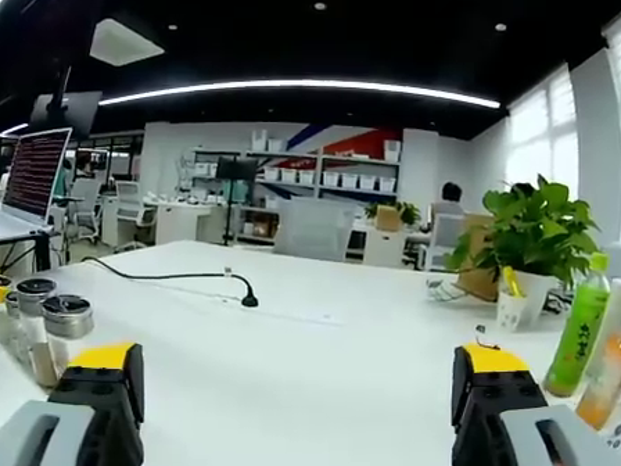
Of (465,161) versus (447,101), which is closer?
(447,101)

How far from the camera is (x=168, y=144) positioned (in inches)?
207.95

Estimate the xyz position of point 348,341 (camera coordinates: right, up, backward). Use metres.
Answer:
(0.067, -0.190, -0.483)

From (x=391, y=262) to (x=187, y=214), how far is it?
2.424 meters

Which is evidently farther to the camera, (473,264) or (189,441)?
(473,264)

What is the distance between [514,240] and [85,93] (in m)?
2.381

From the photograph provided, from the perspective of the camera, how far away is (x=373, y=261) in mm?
2981

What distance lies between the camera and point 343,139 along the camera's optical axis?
16.721ft

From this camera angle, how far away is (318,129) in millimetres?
5142

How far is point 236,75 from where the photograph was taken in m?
3.601

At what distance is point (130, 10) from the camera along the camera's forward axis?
67.18 inches

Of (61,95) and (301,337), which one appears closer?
(301,337)

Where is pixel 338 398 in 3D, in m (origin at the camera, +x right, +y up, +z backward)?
(0.037, -0.206, -0.320)

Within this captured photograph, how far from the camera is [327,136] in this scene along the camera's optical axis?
5127 millimetres

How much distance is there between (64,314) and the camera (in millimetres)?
304

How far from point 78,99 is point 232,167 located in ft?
8.158

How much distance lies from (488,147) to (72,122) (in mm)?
5294

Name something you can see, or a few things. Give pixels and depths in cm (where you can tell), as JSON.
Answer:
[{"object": "potted plant", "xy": [534, 239], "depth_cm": 50.8}, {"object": "green drink bottle", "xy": [582, 328]}]
